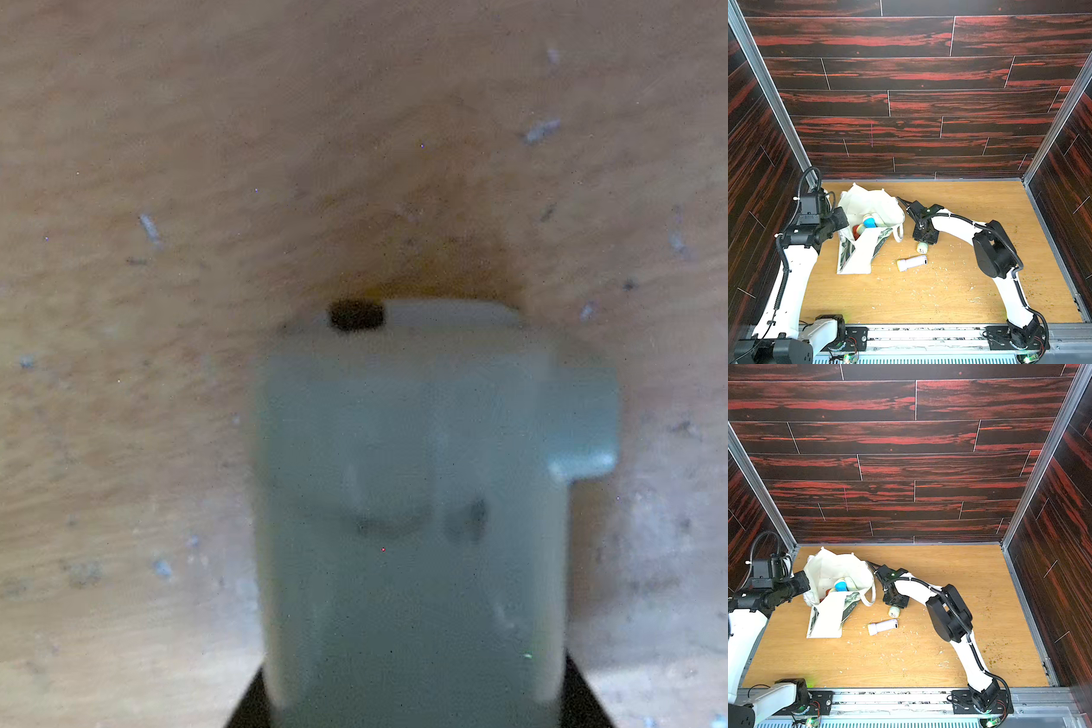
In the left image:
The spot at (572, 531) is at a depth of 9.0 cm.
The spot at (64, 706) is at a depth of 11.4 cm.
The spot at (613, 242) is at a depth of 7.5 cm.
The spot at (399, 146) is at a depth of 7.5 cm.
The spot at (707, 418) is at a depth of 8.1 cm.
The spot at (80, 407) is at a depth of 9.4 cm.
